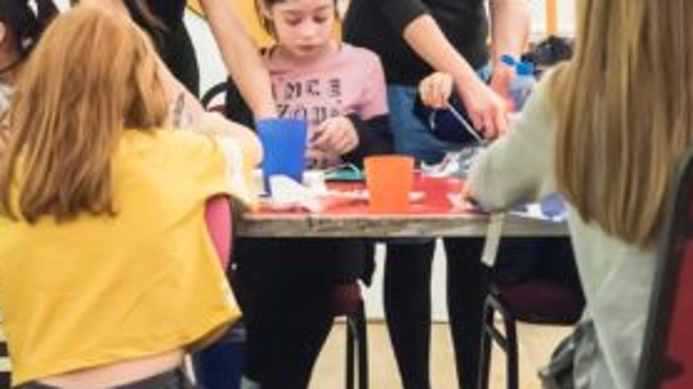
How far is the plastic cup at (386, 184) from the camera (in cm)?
161.3
